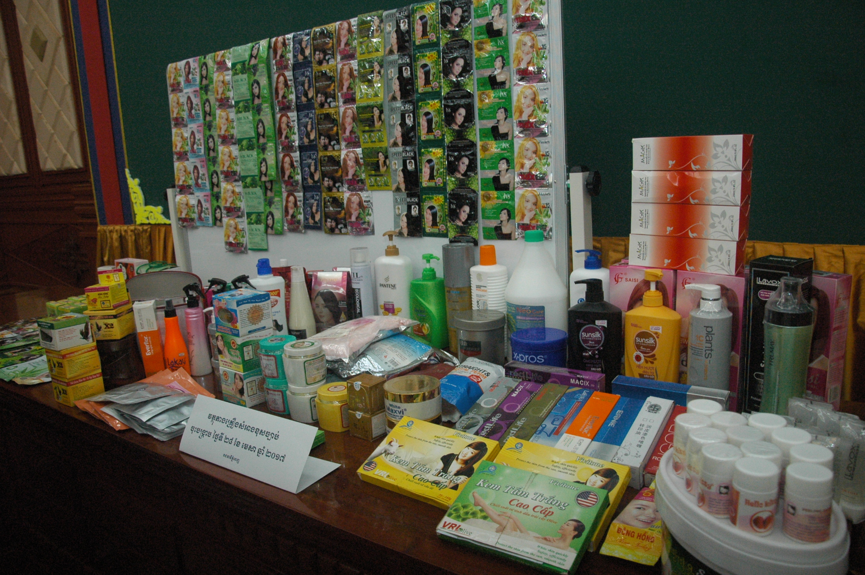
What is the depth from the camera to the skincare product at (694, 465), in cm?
71.0
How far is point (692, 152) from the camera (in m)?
1.186
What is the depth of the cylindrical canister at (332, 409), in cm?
122.7
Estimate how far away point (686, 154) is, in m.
1.186
